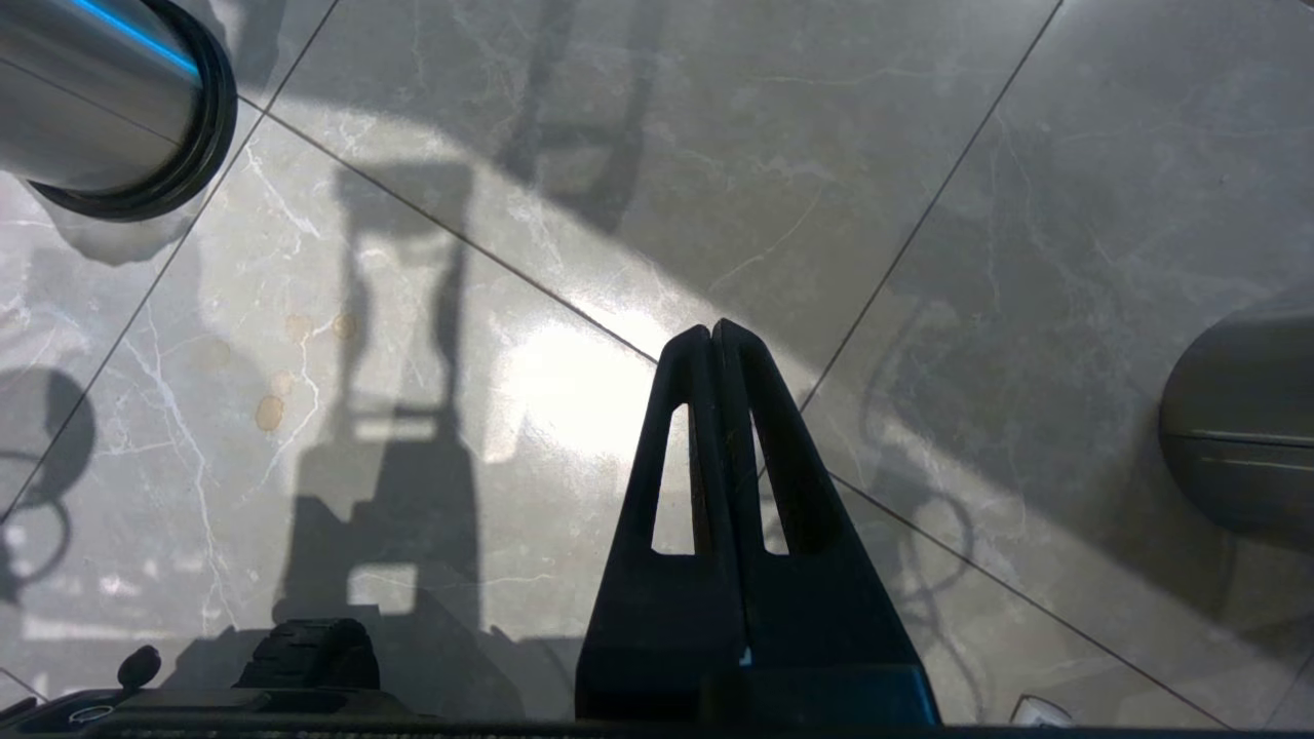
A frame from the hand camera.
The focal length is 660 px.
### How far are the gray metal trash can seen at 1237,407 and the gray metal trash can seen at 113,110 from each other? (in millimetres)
My estimate is 958 millimeters.

